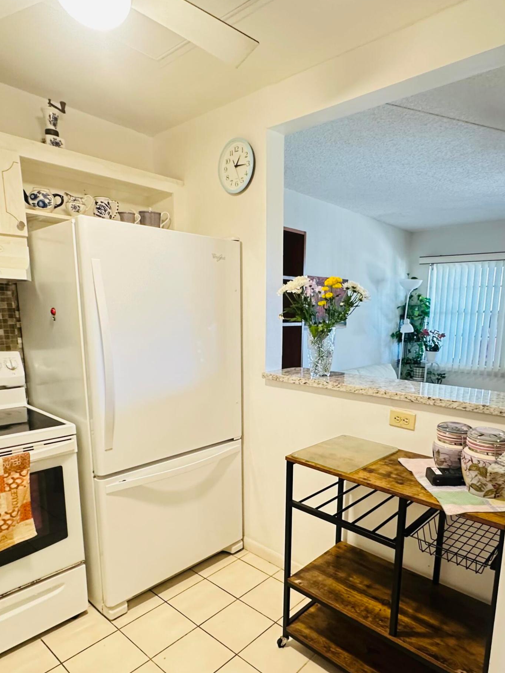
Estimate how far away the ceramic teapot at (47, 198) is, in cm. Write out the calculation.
Endpoints: (24, 194), (65, 201)
Physical size ≈ 19.9 cm
Size in pixels = √((65 − 24)² + (201 − 194)²) = 42 px
Focal length ≈ 430 px
Depth = focal length × physical size / size in pixels = 430 × 19.9 / 42 = 203.7 cm
